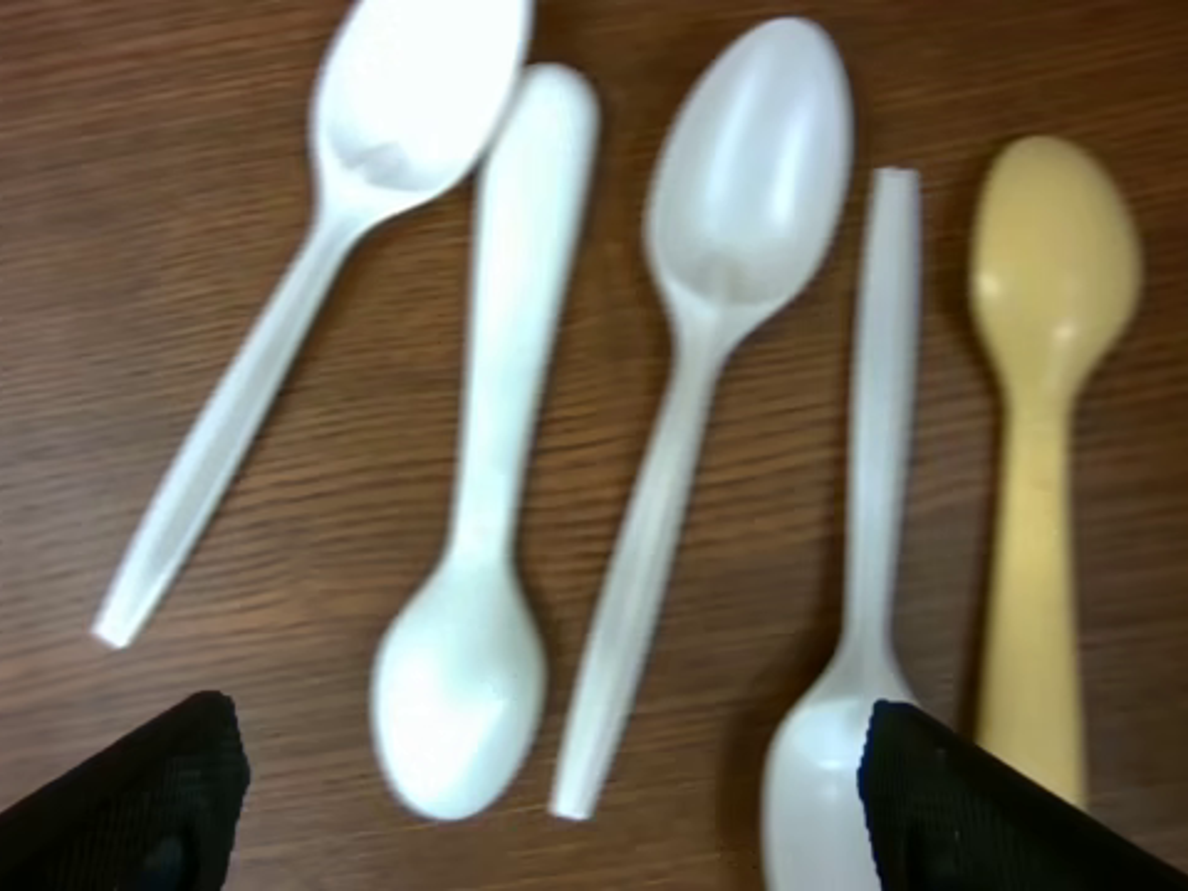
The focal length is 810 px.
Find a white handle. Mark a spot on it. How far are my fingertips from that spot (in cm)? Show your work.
Where the fingertips would meet: at (547, 737), depth ≈ 9.5 cm
White handle: at (201, 471), depth ≈ 17.1 cm
Ahead = object depth - fingertip depth = 17.1 - 9.5 = 7.6 cm
Right of the fingertips ≈ -7.4 cm
Down from the fingertips ≈ -2.9 cm
Distance = √(ahead² + right² + down²) = √(7.6² + (-7.4)² + (-2.9)²) = 11.0 cm
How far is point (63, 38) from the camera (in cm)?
17.4
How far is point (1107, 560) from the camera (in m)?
0.171
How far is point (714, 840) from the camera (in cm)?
16.9
